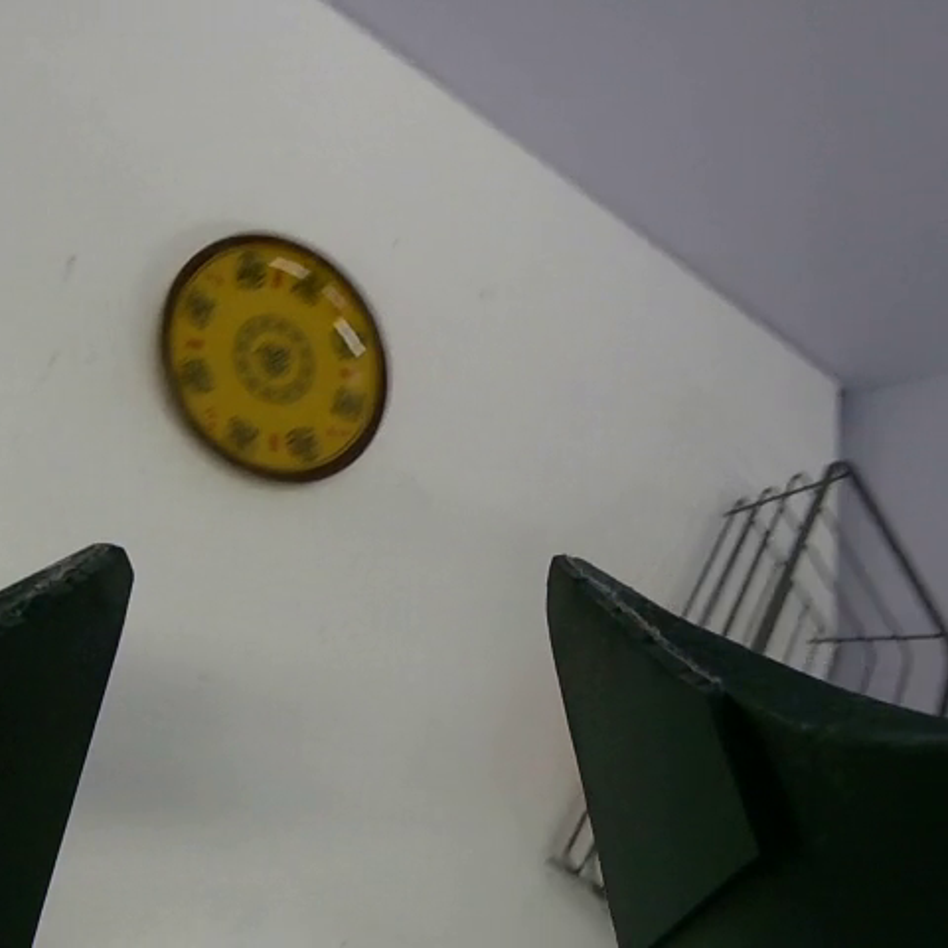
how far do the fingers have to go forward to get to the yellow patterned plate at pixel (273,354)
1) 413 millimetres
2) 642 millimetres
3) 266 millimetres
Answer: 3
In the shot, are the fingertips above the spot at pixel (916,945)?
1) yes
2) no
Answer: 1
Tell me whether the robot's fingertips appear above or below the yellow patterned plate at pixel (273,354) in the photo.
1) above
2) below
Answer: 2
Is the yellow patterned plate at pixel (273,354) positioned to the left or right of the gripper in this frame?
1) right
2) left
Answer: 2
